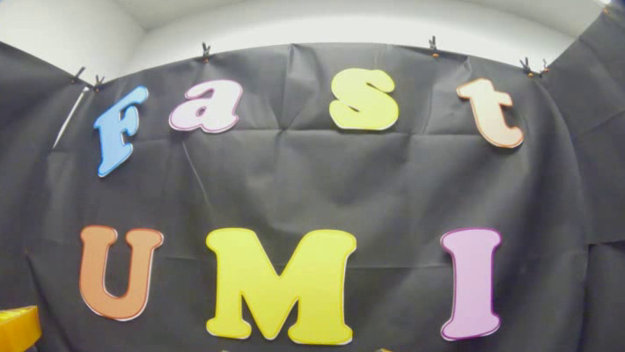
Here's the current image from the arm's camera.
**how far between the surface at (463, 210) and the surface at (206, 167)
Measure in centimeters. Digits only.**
67.2

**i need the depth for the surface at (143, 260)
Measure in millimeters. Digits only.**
644

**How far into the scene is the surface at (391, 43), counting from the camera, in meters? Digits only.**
0.965

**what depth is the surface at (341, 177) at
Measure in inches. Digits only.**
28.1

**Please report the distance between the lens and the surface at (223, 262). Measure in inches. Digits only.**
25.0

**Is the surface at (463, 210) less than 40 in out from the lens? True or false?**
true

